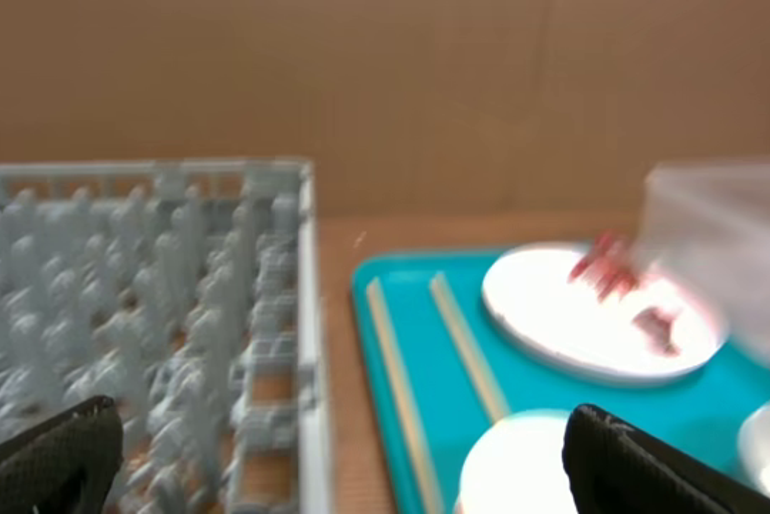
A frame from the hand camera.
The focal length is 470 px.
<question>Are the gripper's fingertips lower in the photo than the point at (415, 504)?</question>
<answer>No.</answer>
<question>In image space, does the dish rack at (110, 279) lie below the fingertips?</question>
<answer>No.</answer>
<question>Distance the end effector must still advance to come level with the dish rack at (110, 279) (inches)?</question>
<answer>The dish rack at (110, 279) is 11 inches ahead.</answer>
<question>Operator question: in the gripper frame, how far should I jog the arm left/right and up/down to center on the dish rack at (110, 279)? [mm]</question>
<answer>You'd move 206 millimetres left and 123 millimetres down.</answer>
